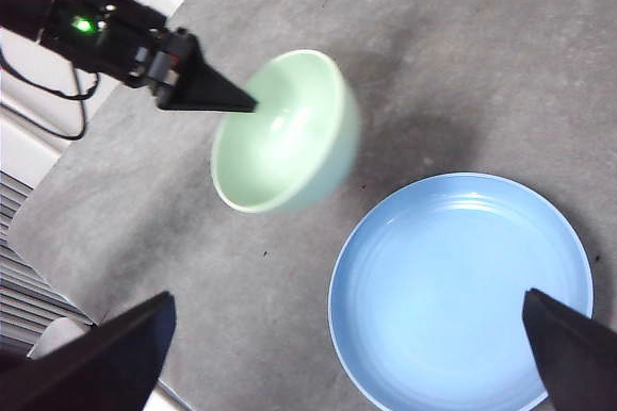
would 13 cm of forward travel leave the gripper short of the plate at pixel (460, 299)
Return JSON.
Answer: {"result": true}
Check whether the end effector's approach axis comes within 4 cm of the bowl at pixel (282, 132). Return JSON.
Answer: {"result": false}
tcp to the bowl along the approach axis, how far
[centimeters] A rough figure will do. Return JSON.
Answer: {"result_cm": 32}
How far is the plate displaced sideways from the gripper fingers in centimeters? A rough figure will do. Return JSON. Positive means right.
Answer: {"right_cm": 9}
